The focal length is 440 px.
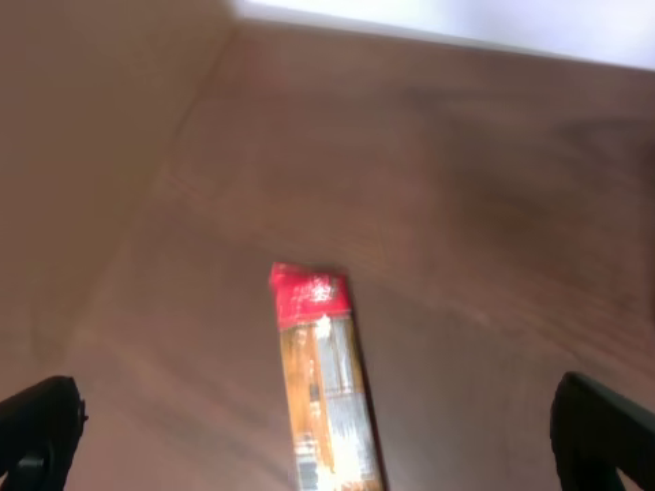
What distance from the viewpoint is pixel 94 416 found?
1.789 feet

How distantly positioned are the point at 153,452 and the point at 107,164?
0.375m

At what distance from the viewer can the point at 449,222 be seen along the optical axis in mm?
538

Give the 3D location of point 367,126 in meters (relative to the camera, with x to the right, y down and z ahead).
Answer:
(0.053, -0.161, 0.605)

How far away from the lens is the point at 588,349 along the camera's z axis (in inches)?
18.39

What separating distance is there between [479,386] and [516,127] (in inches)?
12.32

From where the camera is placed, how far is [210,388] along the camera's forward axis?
0.529 m

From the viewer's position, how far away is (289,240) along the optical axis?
22.51 inches

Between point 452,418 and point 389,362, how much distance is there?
8.4cm

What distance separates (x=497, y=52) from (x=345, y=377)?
0.462 metres

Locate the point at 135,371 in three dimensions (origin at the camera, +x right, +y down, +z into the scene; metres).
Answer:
(-0.250, 0.164, 0.555)

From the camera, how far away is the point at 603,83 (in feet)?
1.828

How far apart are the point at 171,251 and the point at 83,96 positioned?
0.736 ft

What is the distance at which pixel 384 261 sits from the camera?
53.8 centimetres

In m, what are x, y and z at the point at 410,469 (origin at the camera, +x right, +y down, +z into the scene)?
(0.084, 0.231, 0.461)

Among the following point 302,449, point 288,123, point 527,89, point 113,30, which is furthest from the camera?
point 288,123

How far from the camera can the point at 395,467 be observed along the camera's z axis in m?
0.464

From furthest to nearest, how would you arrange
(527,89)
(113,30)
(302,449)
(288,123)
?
(288,123)
(527,89)
(113,30)
(302,449)

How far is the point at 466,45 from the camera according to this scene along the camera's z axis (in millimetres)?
615

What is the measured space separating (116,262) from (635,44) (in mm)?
702

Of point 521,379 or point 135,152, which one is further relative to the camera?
point 135,152

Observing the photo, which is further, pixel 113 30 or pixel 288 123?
pixel 288 123
